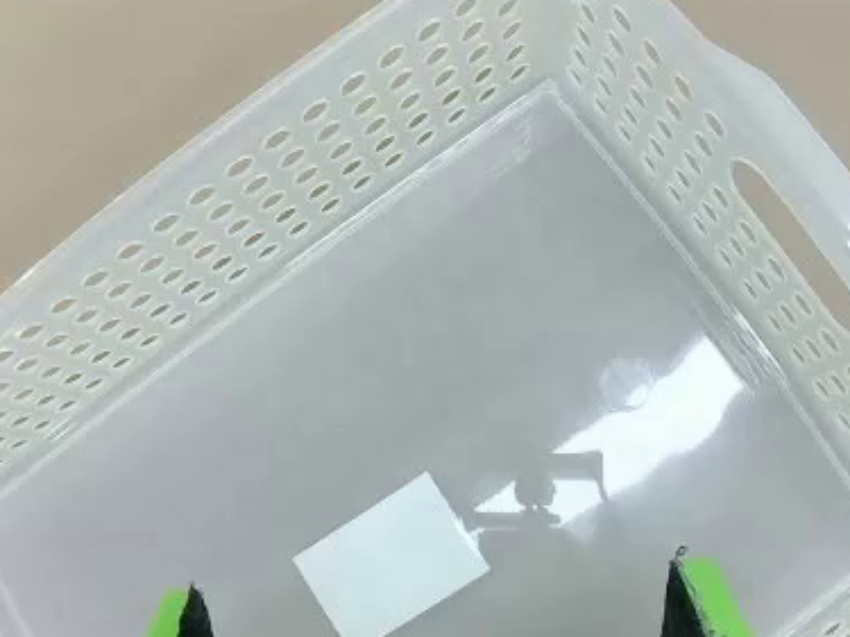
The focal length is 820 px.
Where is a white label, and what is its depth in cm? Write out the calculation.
Position in the image: (388, 563)
Opposite edges: (323, 608), (460, 519)
Span in pixels = √((460 - 323)² + (608 - 519)²) = 163 px
Actual span ≈ 5.1 cm
Distance = focal length × actual span / span in pixels = 820 × 5.1 / 163 = 25.7 cm
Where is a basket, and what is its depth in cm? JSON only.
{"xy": [366, 125], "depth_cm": 22.1}
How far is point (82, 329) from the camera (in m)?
0.221
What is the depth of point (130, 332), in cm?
23.9
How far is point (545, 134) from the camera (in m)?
0.253
